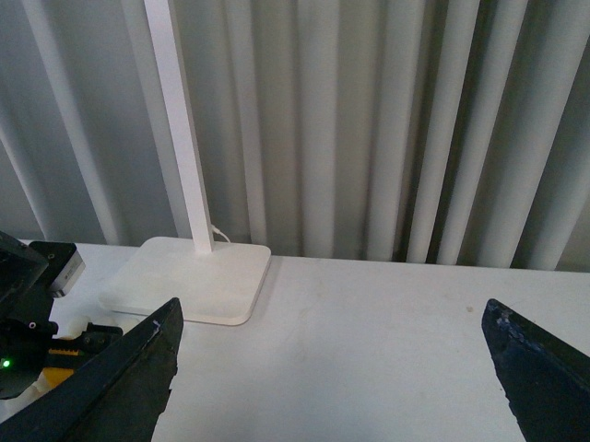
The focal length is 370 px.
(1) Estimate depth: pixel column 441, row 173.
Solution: 52.5 cm
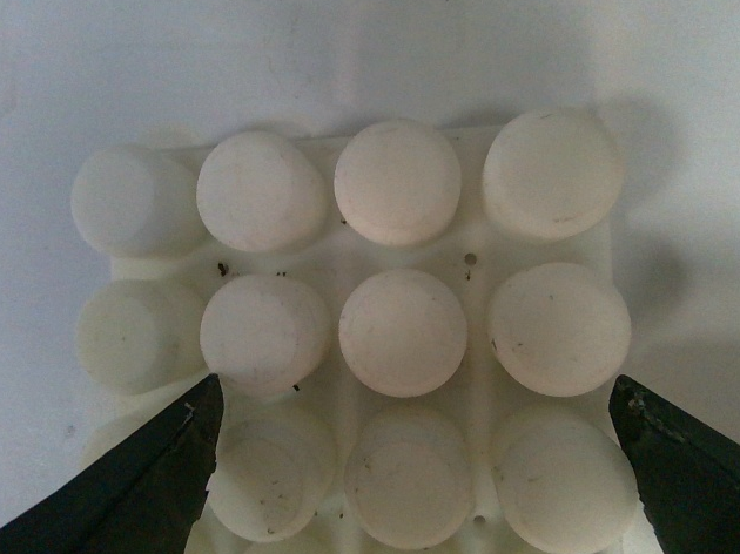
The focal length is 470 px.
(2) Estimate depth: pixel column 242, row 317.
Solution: 9.6 cm
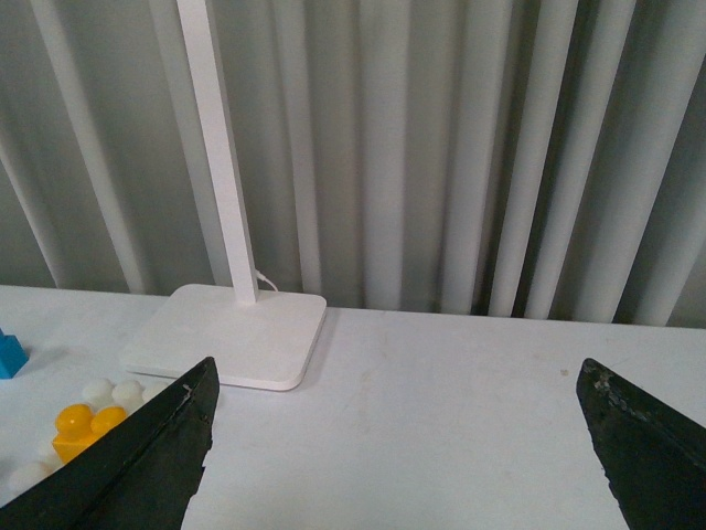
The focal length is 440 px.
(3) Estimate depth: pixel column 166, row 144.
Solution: 59.3 cm
